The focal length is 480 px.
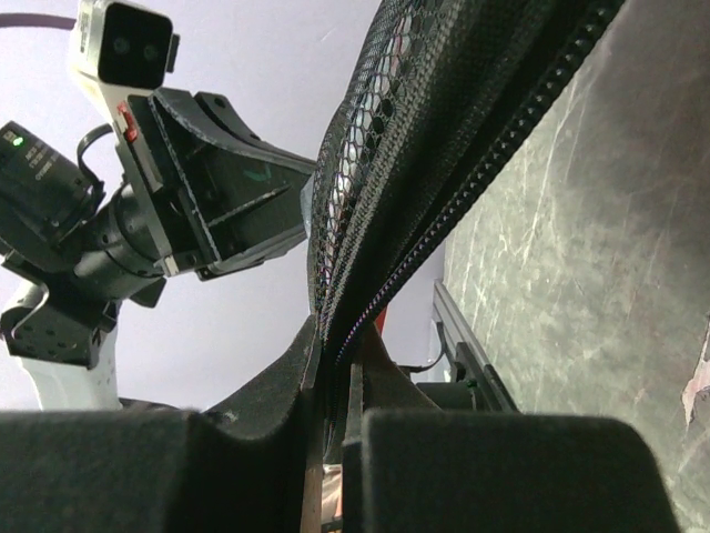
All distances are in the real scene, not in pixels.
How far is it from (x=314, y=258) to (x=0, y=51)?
30.20 inches

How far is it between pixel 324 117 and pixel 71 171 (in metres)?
0.433

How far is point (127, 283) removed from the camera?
1.000 ft

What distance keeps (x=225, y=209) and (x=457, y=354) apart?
384 mm

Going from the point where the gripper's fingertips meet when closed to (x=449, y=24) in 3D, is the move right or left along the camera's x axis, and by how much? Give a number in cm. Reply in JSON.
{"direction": "right", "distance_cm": 1.8}

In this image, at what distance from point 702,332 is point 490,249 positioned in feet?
0.931

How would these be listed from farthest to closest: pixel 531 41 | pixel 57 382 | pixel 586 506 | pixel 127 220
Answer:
1. pixel 57 382
2. pixel 127 220
3. pixel 531 41
4. pixel 586 506

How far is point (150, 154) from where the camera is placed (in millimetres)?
244

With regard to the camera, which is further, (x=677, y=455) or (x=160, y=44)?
(x=160, y=44)

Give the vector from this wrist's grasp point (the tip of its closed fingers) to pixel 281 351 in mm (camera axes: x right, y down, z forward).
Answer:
(-115, 119, 630)

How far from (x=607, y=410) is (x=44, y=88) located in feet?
2.503

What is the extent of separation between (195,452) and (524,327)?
0.377 m

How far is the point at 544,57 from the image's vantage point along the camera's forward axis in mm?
73

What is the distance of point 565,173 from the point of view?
307mm

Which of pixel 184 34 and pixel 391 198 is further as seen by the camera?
pixel 184 34

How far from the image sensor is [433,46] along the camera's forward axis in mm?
77

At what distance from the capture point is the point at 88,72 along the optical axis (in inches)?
10.31

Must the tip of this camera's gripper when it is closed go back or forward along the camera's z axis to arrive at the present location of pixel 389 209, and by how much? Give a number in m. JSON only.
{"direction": "back", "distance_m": 0.059}

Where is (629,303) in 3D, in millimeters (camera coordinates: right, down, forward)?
(136, 18, 235)

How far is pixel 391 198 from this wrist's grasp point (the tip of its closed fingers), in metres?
0.068

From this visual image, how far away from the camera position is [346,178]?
96 mm

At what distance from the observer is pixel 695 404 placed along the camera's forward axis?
0.621ft

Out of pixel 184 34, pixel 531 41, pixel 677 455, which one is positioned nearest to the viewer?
pixel 531 41

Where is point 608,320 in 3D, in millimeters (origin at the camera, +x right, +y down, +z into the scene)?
(136, 29, 255)

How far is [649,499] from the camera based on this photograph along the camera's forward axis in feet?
0.097

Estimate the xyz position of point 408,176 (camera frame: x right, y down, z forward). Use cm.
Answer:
(1.0, -1.6, 8.7)

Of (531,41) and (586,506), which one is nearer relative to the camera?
(586,506)
